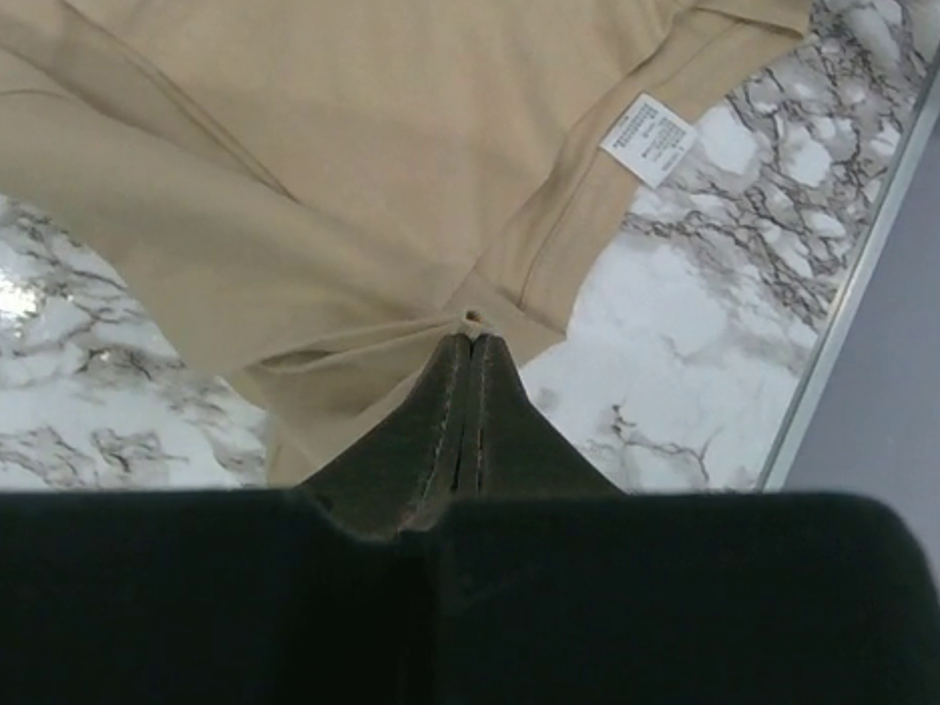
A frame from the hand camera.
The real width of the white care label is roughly 3.1 centimetres.
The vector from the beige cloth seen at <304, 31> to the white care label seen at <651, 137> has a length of 14.6 centimetres.
